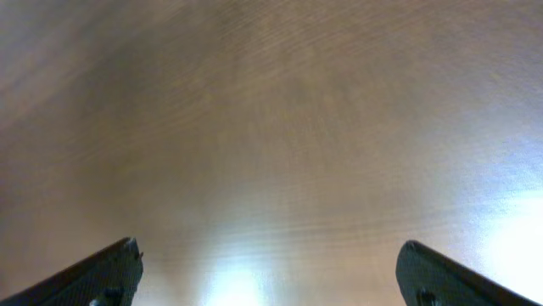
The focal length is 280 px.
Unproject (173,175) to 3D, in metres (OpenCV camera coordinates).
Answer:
(-0.110, 0.027, 0.316)

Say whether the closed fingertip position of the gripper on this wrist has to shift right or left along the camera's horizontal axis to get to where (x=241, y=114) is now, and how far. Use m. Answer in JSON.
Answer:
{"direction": "left", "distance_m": 0.026}

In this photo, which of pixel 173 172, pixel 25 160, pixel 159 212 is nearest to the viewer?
pixel 173 172

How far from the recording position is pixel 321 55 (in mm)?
219

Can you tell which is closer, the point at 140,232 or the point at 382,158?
the point at 382,158

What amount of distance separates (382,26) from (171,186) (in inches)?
10.48

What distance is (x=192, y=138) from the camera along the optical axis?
289mm

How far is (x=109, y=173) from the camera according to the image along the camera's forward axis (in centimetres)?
35.8

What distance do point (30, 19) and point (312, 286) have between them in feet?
1.477

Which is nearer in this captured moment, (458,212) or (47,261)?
(458,212)

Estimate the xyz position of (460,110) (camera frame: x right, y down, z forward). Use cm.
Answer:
(13.7, -2.9, 19.5)

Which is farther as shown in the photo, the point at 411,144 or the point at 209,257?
the point at 209,257

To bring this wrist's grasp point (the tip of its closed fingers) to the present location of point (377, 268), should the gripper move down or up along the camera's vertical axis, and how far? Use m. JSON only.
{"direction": "down", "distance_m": 0.073}

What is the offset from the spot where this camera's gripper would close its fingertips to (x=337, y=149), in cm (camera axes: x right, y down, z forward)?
(5.9, -3.7, 14.1)

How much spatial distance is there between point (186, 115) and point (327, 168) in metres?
0.152

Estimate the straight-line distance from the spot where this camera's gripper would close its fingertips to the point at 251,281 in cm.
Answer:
25.2

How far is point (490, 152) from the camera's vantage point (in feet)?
0.640

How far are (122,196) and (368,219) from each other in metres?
0.305

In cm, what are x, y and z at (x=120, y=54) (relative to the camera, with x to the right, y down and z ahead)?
(-16.0, -10.4, 29.4)

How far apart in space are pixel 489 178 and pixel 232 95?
216 mm

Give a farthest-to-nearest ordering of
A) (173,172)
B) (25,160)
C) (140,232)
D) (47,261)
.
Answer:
(47,261)
(25,160)
(140,232)
(173,172)

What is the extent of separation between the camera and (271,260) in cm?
29.8

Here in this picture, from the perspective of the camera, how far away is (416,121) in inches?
8.15

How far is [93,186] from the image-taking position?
0.379 metres

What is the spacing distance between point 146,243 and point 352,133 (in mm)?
309

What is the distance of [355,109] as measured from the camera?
221 mm

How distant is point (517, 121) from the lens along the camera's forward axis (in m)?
0.184
